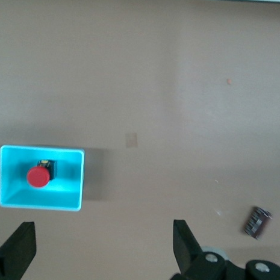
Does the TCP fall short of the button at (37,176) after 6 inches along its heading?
Yes
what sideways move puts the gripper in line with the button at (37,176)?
5.2 inches left
